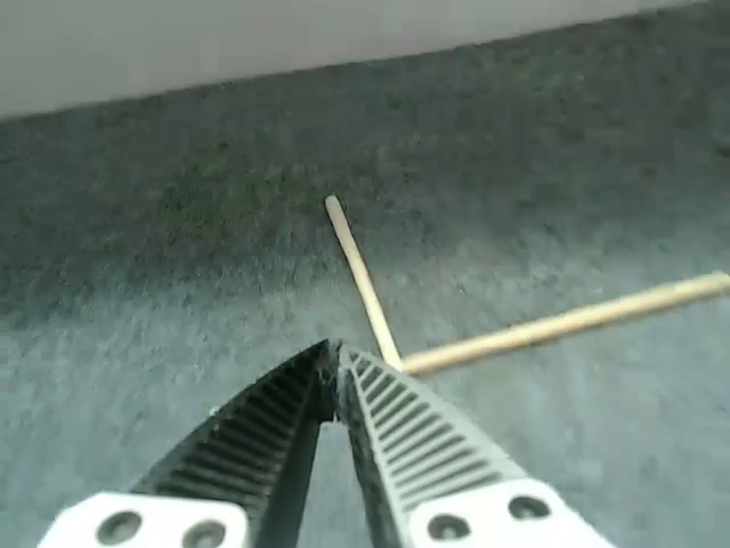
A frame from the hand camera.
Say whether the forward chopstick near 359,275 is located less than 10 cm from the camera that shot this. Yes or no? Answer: no
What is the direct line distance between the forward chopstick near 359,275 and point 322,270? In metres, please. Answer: approx 0.017 m
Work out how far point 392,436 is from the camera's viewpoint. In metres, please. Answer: It's 0.099 m away.
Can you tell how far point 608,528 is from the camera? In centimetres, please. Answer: I'd say 15.1 cm.
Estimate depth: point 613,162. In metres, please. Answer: Around 0.197 m.
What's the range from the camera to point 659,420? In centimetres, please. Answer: Estimated at 16.0 cm.
